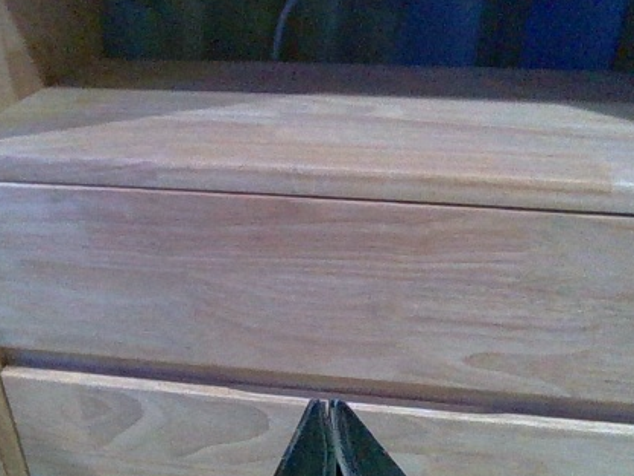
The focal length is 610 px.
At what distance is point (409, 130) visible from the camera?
423 mm

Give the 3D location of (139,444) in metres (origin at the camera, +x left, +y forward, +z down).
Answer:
(0.144, 0.471, 0.168)

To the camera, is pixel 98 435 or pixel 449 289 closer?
pixel 449 289

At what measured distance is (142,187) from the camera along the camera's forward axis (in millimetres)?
368

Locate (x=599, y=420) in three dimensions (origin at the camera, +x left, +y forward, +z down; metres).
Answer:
(-0.198, 0.429, 0.129)

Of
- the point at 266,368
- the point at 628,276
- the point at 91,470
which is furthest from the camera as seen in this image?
the point at 91,470

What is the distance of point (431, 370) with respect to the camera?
0.41 m

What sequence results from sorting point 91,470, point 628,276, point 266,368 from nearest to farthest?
1. point 628,276
2. point 266,368
3. point 91,470

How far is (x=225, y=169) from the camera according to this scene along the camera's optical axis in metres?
0.36

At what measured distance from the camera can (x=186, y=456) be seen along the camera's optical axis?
0.47 meters

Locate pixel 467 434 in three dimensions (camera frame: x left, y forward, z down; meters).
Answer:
(-0.108, 0.432, 0.141)

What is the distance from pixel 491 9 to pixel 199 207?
0.46 meters

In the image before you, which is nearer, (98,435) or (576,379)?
(576,379)

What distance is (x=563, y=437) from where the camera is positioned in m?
0.43

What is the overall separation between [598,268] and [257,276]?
204 millimetres

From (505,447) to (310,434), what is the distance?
395mm

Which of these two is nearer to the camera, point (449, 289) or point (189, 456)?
point (449, 289)

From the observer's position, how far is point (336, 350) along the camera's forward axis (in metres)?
0.41

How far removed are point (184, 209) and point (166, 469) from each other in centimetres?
24.1

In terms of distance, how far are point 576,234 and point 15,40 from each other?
1.406 ft

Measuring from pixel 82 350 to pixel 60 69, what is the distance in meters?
0.27

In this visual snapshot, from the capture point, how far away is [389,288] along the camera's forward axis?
0.38m

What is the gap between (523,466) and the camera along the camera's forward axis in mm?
442
